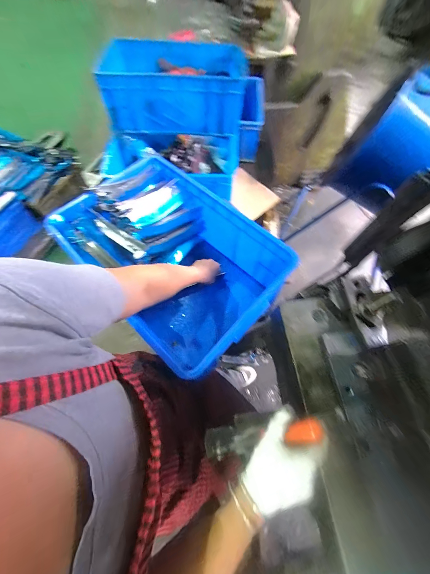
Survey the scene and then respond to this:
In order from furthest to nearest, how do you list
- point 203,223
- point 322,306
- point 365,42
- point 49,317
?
point 365,42 > point 203,223 > point 322,306 > point 49,317

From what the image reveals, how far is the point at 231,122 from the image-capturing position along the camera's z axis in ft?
2.75

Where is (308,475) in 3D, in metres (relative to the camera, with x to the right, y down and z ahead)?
(0.120, 0.241, 0.291)

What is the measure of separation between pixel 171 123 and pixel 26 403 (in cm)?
91.1

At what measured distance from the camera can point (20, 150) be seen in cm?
126.3

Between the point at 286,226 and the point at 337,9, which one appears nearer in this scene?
the point at 337,9

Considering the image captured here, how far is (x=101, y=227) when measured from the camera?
56.2 cm

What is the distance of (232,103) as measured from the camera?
2.519 ft

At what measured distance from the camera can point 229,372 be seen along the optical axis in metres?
1.10

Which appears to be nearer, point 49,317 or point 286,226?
point 49,317

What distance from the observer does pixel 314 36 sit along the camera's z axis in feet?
3.28

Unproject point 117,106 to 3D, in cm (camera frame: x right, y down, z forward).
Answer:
(-31.8, -58.8, 74.3)

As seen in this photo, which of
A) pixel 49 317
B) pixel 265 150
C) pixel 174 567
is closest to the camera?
pixel 49 317

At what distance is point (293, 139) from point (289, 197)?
0.37m

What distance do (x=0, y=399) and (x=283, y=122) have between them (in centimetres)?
157.4

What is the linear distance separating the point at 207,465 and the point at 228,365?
0.72 meters

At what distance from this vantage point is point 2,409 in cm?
14.9

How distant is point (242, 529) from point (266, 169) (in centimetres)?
116.7

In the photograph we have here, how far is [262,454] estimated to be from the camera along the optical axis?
0.30m

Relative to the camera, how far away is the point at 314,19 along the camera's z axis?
3.067ft

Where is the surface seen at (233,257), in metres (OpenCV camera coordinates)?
(0.058, -0.094, 0.724)

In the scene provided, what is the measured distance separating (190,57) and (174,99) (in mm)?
314

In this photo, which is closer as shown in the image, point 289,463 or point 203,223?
point 289,463
